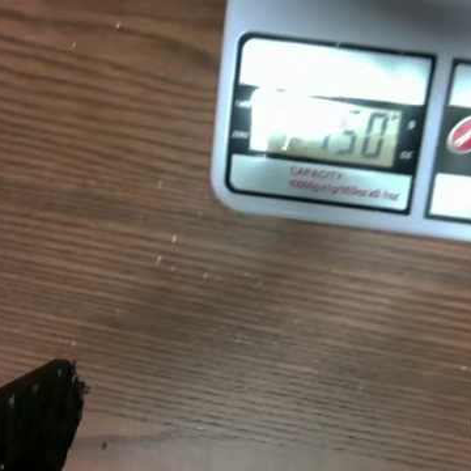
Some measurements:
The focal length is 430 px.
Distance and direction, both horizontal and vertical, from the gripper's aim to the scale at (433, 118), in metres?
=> right by 0.05 and up by 0.04
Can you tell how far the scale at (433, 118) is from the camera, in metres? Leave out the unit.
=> 0.15
